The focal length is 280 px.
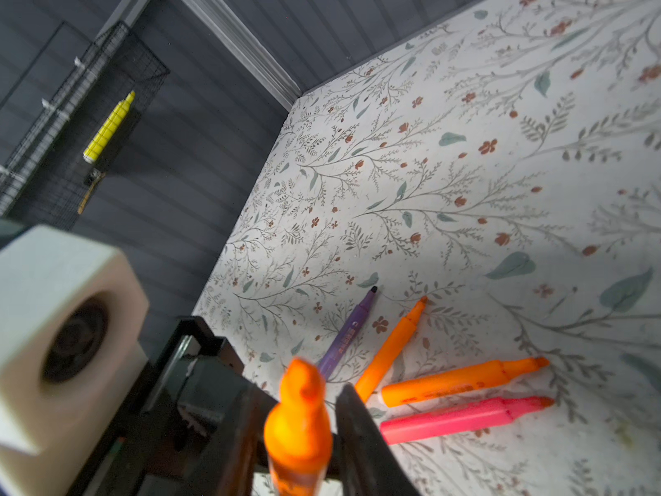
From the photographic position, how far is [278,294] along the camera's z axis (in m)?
0.42

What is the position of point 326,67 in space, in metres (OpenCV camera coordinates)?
(-0.012, -0.402, 0.656)

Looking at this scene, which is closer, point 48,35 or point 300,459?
point 300,459

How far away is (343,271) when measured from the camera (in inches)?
13.97

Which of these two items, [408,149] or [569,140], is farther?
[408,149]

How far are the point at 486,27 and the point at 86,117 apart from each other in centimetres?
65.8

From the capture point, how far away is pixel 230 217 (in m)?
0.68

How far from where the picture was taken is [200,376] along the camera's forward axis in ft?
0.35

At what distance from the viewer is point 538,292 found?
22.3 centimetres

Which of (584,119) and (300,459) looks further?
(584,119)

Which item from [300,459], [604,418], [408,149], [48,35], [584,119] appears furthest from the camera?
[48,35]

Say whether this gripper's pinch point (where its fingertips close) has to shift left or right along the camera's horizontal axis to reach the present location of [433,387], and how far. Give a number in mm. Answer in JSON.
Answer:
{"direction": "right", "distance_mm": 90}

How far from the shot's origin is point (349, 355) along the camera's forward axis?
0.30m

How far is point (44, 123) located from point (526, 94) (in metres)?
0.70

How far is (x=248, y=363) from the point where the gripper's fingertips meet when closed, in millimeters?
339

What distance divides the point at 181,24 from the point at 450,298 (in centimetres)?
72.9

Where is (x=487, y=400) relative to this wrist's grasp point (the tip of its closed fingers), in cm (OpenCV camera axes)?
(11.8, 4.9, 11.2)

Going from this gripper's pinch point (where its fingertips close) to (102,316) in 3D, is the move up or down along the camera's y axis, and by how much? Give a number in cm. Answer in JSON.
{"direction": "up", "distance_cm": 3.3}

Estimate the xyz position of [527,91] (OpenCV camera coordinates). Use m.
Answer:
(0.193, -0.146, 0.298)

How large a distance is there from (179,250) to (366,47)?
0.58m

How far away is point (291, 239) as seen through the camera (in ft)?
1.51

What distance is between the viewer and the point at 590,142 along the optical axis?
244mm

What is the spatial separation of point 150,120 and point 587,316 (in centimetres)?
71.1

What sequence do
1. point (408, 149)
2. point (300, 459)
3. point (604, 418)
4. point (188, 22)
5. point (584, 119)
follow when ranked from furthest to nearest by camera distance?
point (188, 22), point (408, 149), point (584, 119), point (604, 418), point (300, 459)

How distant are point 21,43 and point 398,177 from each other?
2.136ft

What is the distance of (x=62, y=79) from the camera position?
1.442 ft

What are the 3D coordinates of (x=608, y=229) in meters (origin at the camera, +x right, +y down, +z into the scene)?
(0.188, -0.012, 0.214)
